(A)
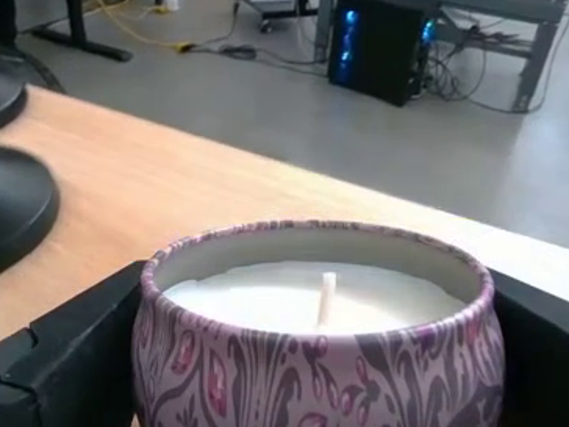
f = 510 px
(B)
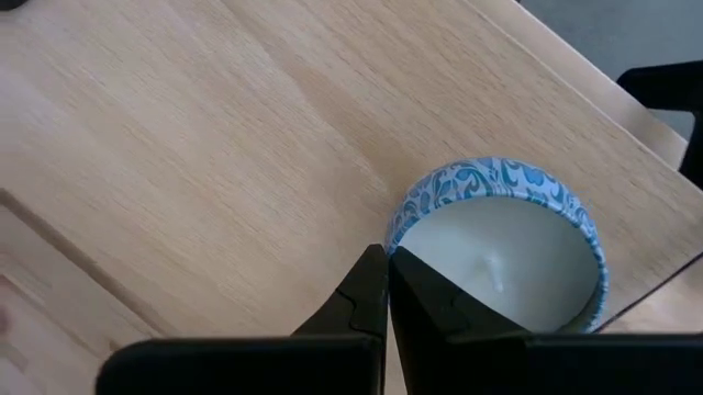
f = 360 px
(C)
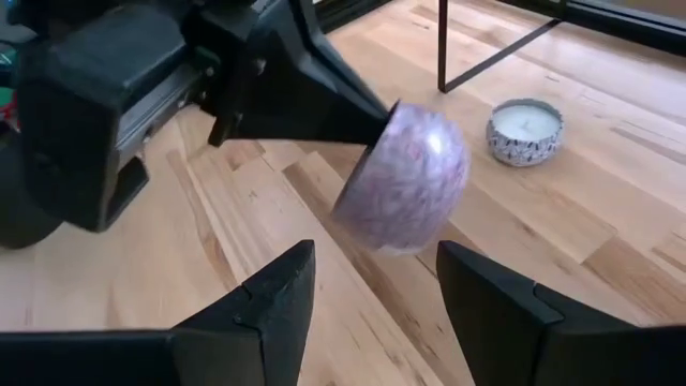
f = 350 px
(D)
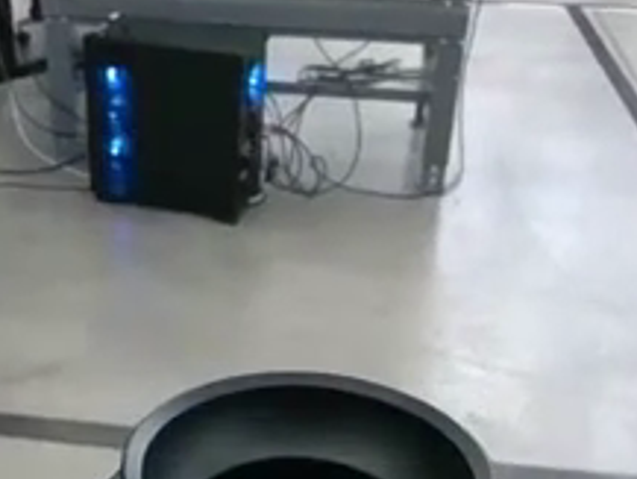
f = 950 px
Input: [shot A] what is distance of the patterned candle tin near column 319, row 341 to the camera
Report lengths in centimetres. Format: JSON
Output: {"answer_cm": 6.6}
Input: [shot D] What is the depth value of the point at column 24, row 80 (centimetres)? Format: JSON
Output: {"answer_cm": 333.9}
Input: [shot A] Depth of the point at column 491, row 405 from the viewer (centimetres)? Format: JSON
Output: {"answer_cm": 7.6}
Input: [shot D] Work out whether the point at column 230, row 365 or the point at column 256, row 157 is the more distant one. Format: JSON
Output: {"answer": "point at column 256, row 157"}
